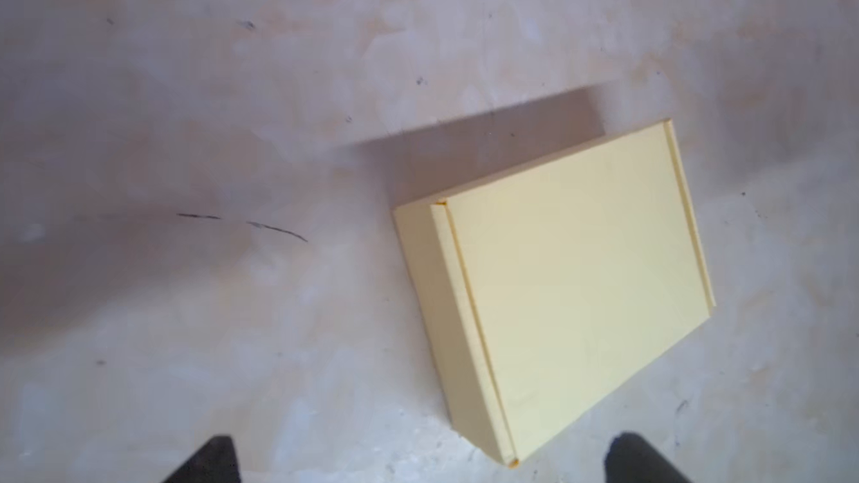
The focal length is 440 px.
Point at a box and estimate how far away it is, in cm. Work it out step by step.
Pixel: (568, 294)
Edges: (529, 160), (598, 401)
Size in pixels = sqrt((598 - 529)^2 + (401 - 160)^2) = 251 px
True size ≈ 10.4 cm
Distance from the camera = focal length * true size / size in pixels = 440 * 10.4 / 251 = 18.2 cm
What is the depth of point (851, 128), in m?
0.432
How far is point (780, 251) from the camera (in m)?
0.352
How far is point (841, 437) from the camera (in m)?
0.382
